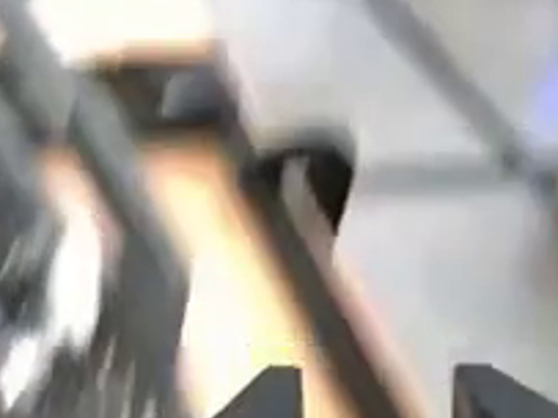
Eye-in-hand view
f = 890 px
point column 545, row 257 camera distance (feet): 6.3
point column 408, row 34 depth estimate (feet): 8.5
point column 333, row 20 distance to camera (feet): 8.4
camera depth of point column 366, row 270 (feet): 5.8
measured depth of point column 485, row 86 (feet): 8.1
